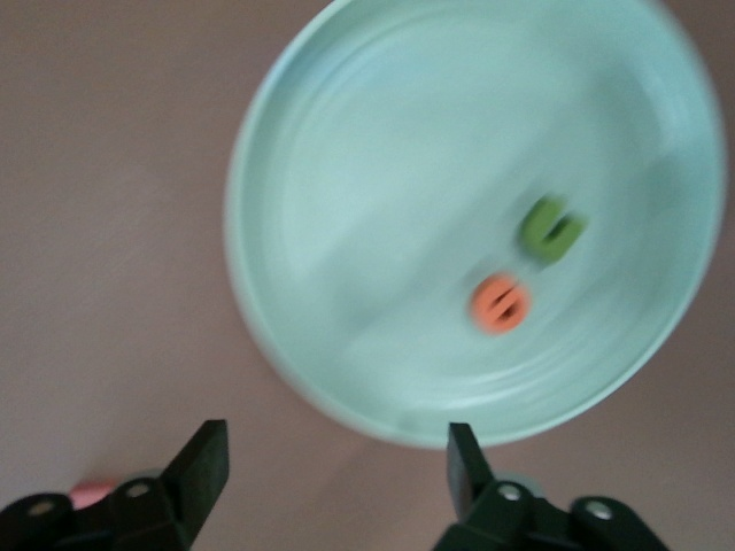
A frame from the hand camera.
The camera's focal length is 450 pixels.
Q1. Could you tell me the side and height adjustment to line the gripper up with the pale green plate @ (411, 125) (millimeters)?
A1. 28 to the right, 120 up

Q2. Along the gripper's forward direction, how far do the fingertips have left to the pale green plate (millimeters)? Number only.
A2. 35

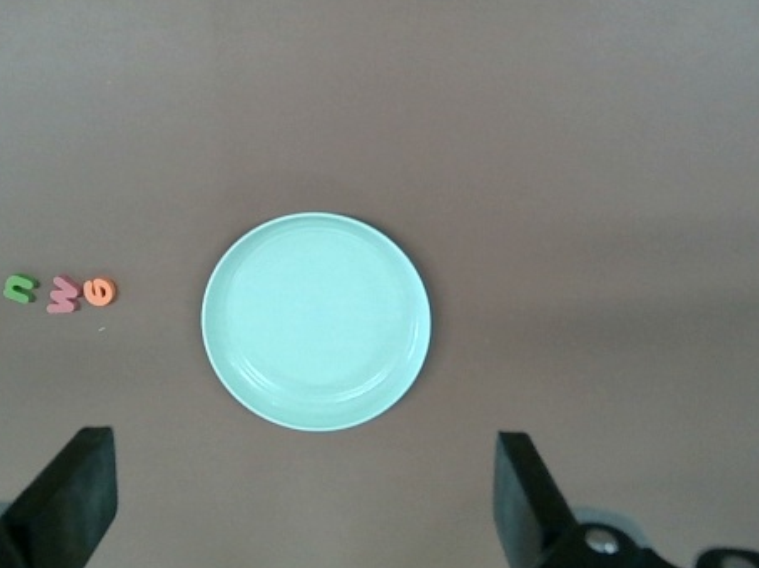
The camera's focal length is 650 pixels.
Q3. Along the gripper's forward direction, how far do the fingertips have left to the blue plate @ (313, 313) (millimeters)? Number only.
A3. 409

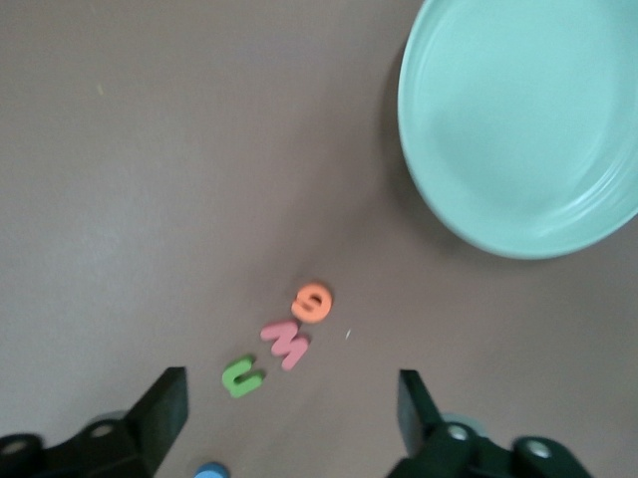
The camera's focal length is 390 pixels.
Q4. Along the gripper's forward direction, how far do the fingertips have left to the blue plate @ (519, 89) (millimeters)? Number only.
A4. 105

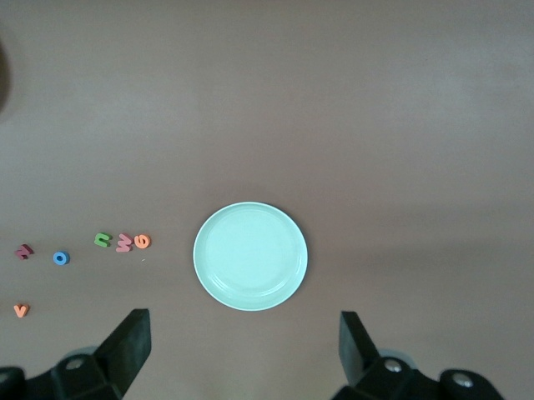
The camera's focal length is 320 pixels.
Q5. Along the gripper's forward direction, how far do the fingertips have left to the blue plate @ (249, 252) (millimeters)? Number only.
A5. 409

